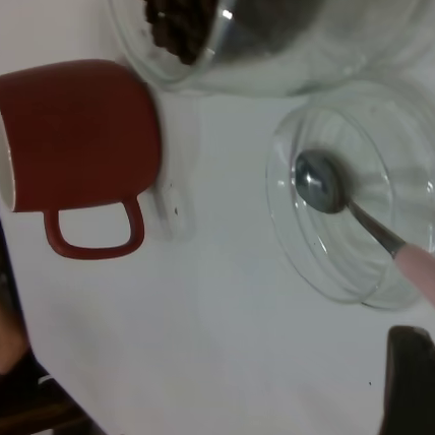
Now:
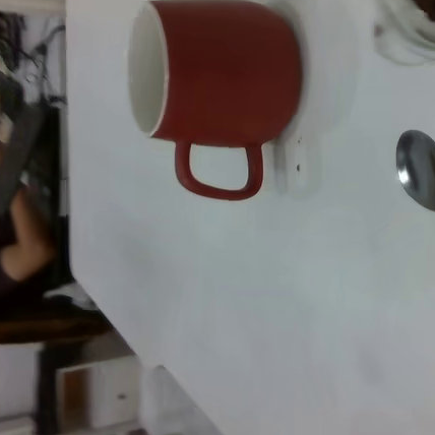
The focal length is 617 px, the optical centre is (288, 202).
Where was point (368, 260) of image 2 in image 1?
[252, 290]
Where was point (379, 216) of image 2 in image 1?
[249, 245]
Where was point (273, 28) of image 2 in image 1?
[117, 81]
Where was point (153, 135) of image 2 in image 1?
[15, 210]
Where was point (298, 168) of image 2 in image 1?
[176, 211]
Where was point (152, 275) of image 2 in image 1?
[95, 345]
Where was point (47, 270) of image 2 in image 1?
[30, 357]
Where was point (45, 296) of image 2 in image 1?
[39, 382]
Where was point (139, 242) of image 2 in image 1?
[77, 314]
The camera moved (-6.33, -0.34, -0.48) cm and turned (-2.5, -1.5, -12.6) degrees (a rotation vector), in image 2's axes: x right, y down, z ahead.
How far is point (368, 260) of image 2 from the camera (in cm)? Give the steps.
Same point in image 1: (252, 290)
Lens distortion: small
Corrected for the turn = (252, 290) rotated by (2.5, 1.5, 12.6) degrees = (253, 255)
Parallax in x = 253 − 368 = -115 px
Pixels from centre = 253 − 288 = -35 px
Depth = (focal length × move right − pixels from centre × move ahead) ÷ parallax = (617 × (-6.33) − (-35) × (-0.48)) ÷ (-115) = (-3905.61 − 16.8) ÷ (-115) = -3922.41 ÷ (-115) = 34.1 cm
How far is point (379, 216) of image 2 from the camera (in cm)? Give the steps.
Same point in image 1: (249, 245)
Lens distortion: small
Corrected for the turn = (249, 245) rotated by (2.5, 1.5, 12.6) degrees = (260, 210)
Parallax in x = 260 − 379 = -119 px
Pixels from centre = 260 − 288 = -28 px
Depth = (focal length × move right − pixels from centre × move ahead) ÷ parallax = (617 × (-6.33) − (-28) × (-0.48)) ÷ (-119) = (-3905.61 − 13.44) ÷ (-119) = -3919.05 ÷ (-119) = 32.9 cm
